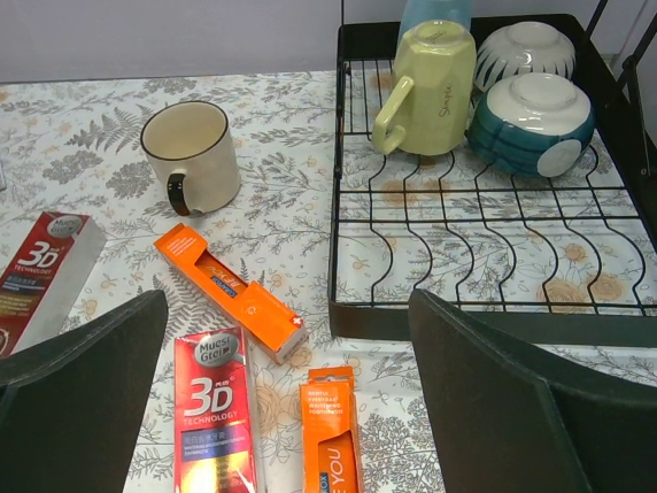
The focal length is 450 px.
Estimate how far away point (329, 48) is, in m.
0.620
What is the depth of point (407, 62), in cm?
41.8
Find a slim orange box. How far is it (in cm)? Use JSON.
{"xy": [331, 451], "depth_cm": 31.6}
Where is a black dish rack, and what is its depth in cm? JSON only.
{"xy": [466, 208], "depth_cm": 45.3}
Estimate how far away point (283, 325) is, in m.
0.364
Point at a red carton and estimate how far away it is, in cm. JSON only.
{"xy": [25, 312], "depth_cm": 39.0}
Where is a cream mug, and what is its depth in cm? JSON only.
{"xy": [186, 137], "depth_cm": 47.6}
